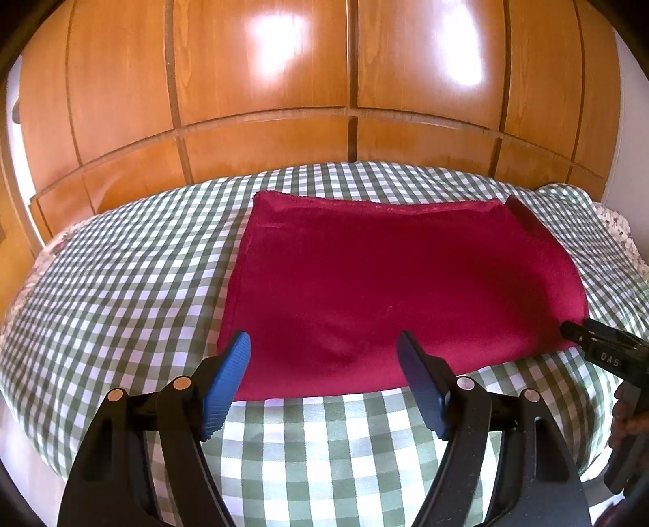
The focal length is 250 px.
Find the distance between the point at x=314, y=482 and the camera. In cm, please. around 11.6 cm
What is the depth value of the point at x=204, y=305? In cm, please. around 23.5 cm
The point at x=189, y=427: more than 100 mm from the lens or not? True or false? false
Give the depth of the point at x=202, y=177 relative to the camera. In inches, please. around 20.4 in
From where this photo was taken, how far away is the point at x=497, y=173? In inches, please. around 21.0 in
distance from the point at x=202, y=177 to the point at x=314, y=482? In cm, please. around 61.2 cm
